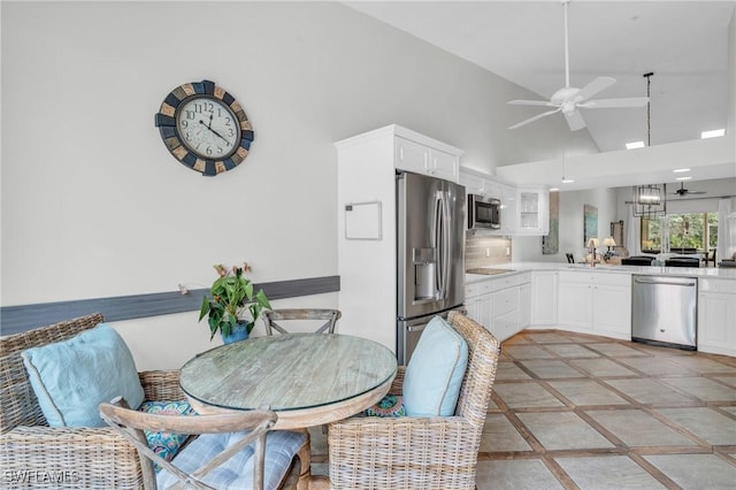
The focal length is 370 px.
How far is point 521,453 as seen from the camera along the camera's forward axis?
2.26m

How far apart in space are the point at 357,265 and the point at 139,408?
6.22 ft

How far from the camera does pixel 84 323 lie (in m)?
1.81

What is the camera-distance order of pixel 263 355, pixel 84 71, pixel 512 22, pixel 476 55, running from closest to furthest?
pixel 263 355
pixel 84 71
pixel 512 22
pixel 476 55

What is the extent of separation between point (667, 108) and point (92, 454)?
9.12m

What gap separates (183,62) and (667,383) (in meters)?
4.78

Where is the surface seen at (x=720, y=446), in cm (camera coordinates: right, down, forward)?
(223, 127, 232)

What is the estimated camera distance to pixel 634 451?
2275 millimetres

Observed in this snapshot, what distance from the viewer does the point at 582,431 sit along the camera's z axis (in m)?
2.50

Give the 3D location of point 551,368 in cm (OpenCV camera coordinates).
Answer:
(186, 125, 371)

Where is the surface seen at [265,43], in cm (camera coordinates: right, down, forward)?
(-82, -161, 292)

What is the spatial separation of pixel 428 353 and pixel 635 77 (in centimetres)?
613

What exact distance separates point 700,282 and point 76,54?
605 cm

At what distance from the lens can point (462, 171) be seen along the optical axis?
4.34 meters

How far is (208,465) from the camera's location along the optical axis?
108cm

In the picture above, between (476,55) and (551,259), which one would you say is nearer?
(476,55)

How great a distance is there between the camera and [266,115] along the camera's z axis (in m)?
2.93

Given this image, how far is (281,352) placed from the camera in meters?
1.83

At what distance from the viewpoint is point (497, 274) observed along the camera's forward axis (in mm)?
4496

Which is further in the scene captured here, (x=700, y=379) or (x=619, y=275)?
(x=619, y=275)

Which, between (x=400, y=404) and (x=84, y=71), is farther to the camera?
(x=84, y=71)

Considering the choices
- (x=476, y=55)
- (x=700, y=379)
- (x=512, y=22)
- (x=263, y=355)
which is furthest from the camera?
(x=476, y=55)

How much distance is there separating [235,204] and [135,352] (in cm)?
118
